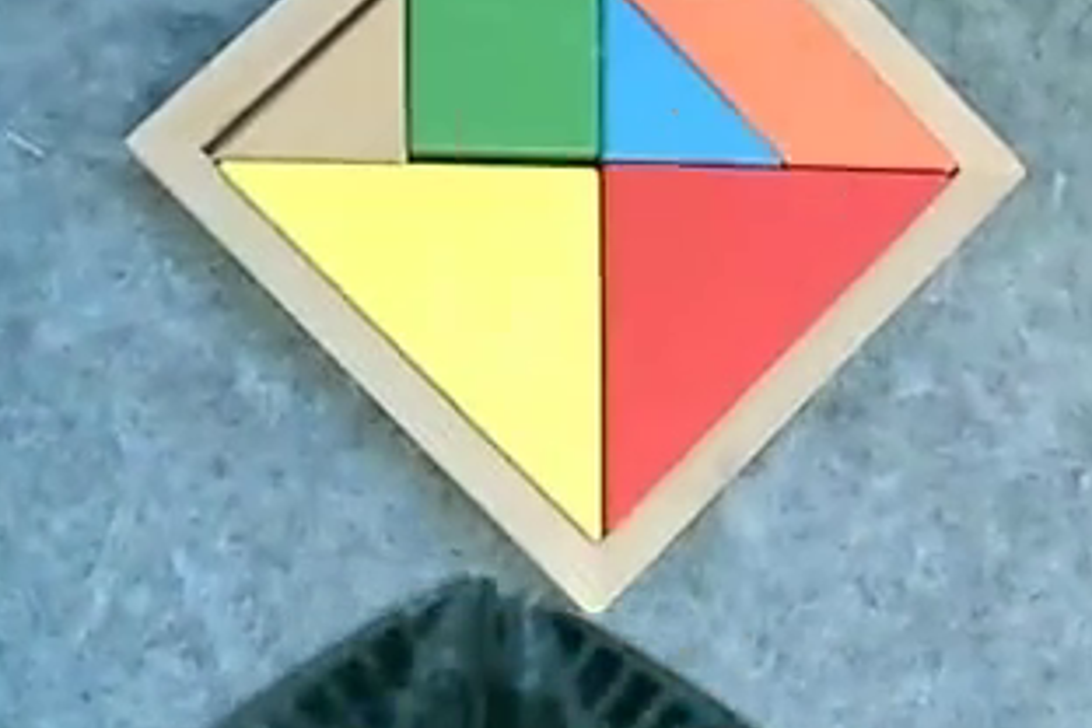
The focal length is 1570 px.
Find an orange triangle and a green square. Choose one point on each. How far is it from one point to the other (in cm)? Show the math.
Orange triangle: pixel (806, 85), depth: about 30.1 cm
Green square: pixel (505, 57), depth: about 29.1 cm
Gap across the image: about 5.7 cm
Depth gap = 30.1 - 29.1 = 1.0 cm
Distance = sqrt(gap across the image^2 + depth gap^2) = sqrt(5.7^2 + 1.0^2) = 5.8 cm
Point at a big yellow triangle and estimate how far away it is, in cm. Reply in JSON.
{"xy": [463, 281], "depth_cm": 28.7}
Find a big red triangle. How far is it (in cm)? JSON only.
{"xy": [750, 302], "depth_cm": 29.7}
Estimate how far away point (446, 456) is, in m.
0.287
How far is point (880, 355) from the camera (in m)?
0.311
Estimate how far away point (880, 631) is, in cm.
30.8
